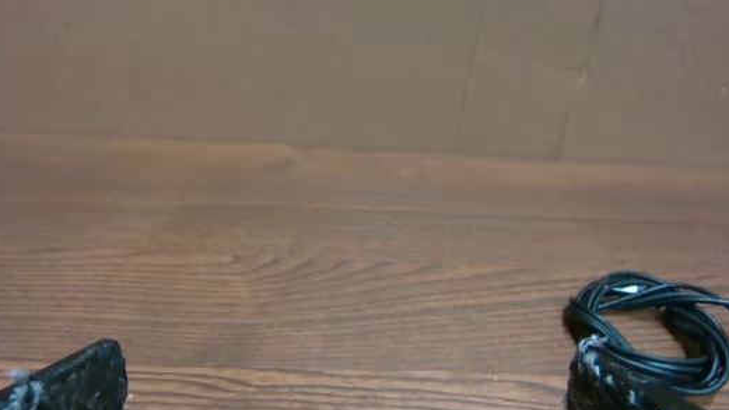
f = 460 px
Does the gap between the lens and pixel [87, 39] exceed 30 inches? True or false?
False

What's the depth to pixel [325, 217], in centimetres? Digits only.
46.2

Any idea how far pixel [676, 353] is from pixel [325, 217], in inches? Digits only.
12.3

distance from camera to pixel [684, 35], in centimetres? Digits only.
57.3

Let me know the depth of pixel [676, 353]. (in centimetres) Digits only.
33.6

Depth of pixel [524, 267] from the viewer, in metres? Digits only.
0.412

